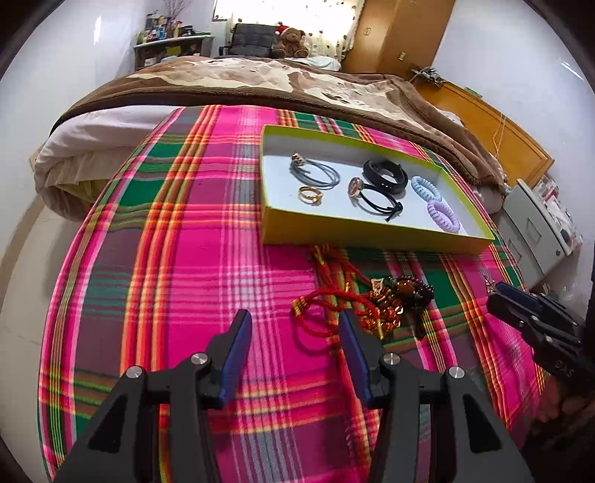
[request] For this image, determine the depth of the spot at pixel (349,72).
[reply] 175.6 centimetres.
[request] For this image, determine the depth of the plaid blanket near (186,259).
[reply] 14.2 centimetres.
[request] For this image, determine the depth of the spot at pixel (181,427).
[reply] 4.4 centimetres.
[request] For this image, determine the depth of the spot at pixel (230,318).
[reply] 12.7 centimetres.
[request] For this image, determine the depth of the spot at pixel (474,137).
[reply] 72.0 centimetres.
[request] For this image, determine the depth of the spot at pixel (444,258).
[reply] 20.6 centimetres.
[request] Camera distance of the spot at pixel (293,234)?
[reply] 15.9 centimetres.
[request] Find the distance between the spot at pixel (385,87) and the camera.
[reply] 124.2 centimetres.
